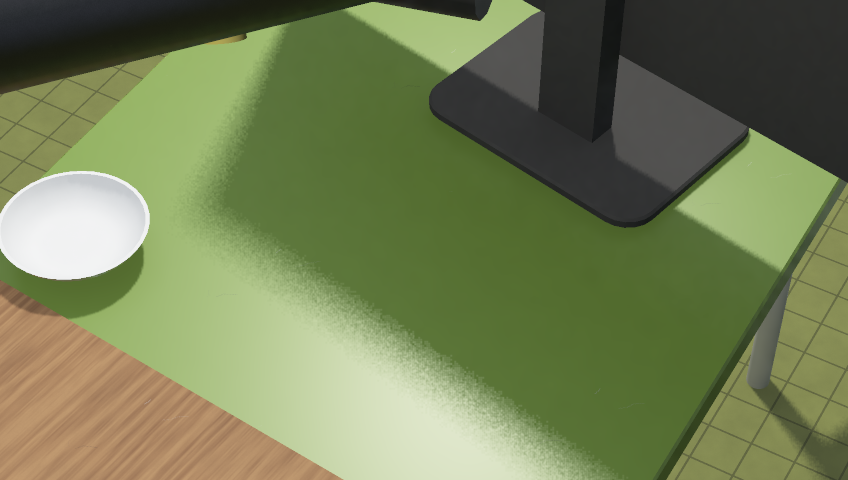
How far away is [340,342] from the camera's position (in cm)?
138.4

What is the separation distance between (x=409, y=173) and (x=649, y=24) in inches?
8.70

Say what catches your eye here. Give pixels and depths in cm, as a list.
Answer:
- monitor (642, 116): 153.9 cm

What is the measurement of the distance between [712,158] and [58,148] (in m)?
1.336

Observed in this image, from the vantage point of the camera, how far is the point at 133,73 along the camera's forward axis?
273.6 cm

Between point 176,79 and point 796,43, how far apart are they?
0.520 meters

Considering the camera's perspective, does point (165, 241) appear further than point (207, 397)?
Yes

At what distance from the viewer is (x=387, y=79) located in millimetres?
1583

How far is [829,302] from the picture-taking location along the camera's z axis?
96.20 inches

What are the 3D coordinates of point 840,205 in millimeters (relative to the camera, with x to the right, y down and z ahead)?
(554, -46, 2565)

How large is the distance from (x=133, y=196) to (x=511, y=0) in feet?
1.298

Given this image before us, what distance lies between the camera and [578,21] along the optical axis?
1448mm

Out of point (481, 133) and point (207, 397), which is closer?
point (207, 397)

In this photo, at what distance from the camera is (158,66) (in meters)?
1.591

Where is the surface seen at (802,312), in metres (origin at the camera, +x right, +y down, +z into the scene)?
(0.477, 0.091, 2.431)

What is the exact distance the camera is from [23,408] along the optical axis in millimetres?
1337

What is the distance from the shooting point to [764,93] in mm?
1391

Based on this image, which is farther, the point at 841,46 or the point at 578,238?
the point at 578,238
